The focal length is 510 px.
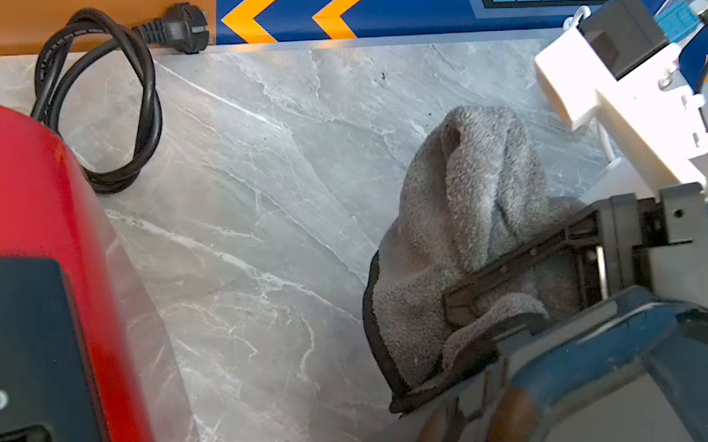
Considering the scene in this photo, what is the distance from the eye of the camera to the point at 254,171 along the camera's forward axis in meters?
0.403

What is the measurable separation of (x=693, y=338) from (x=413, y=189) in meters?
0.141

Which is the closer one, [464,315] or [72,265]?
[72,265]

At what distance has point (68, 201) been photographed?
0.559 feet

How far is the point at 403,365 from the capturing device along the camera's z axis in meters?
0.244

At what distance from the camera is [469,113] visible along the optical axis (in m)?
0.228

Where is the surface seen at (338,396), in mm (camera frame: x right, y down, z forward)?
(-10, 110, 330)

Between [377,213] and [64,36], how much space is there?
233 mm

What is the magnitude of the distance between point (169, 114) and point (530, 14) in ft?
1.385

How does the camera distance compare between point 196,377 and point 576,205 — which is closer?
point 576,205

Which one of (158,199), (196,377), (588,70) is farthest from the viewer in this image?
(158,199)

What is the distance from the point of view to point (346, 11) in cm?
50.7

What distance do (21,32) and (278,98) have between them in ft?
0.624

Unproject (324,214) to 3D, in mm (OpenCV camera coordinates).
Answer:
(-21, -3, 399)

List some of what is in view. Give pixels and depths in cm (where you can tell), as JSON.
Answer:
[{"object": "grey cloth", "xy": [467, 221], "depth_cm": 22.0}, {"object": "coiled power cable", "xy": [104, 95]}]

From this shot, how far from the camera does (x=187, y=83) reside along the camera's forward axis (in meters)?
0.430

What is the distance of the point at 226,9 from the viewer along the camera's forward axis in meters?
0.464

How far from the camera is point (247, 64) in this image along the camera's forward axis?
17.96 inches
